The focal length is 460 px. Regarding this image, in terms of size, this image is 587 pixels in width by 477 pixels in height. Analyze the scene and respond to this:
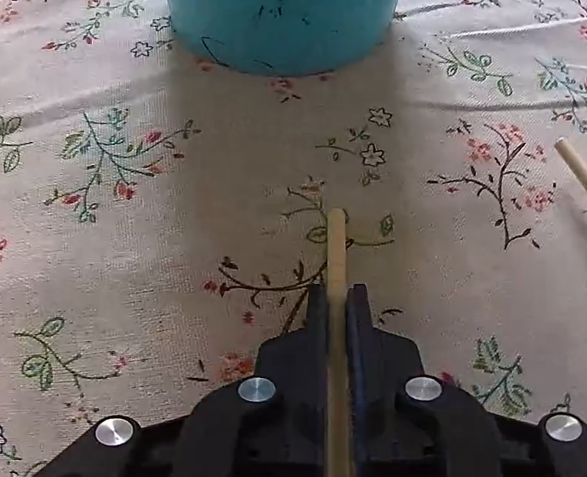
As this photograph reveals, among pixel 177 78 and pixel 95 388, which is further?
pixel 177 78

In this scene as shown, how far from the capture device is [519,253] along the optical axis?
0.473ft

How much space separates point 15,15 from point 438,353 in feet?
0.77

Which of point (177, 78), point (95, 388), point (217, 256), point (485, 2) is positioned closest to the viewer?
point (95, 388)

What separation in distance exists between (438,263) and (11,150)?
6.19 inches

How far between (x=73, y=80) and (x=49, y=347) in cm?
10.4

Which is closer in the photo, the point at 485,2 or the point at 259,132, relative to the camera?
the point at 259,132

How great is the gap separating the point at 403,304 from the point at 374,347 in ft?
0.15

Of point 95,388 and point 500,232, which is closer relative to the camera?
point 95,388

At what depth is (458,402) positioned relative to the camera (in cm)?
7.1

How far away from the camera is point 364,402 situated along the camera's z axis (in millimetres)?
77

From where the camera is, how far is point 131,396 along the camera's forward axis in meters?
0.12

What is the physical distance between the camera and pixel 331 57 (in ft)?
0.54

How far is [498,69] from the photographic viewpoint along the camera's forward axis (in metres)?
0.18

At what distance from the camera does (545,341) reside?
0.431 feet

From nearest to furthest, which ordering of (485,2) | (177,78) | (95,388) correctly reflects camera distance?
(95,388)
(177,78)
(485,2)

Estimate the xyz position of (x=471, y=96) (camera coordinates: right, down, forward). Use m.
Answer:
(0.073, -0.057, 0.172)

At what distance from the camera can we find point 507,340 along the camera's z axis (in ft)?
0.43

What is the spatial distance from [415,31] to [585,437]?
0.18 metres

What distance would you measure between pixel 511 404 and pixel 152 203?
12.9cm

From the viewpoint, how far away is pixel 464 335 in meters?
0.13

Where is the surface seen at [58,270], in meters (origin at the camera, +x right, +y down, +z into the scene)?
(-0.074, 0.012, 0.131)

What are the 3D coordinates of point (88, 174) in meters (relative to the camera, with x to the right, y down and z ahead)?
(-0.070, -0.020, 0.145)
